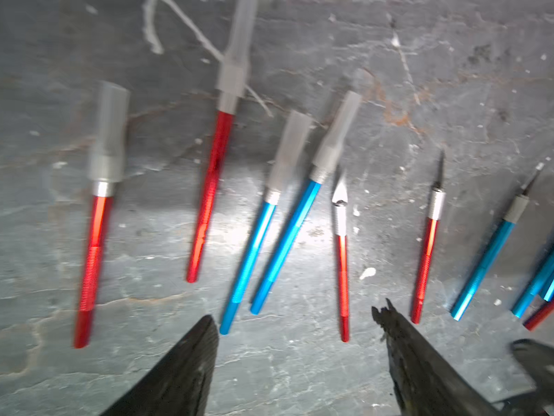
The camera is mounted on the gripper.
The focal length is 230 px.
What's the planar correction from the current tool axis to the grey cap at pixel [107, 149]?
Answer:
left by 88 mm; up by 59 mm
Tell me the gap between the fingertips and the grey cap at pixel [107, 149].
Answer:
114 mm
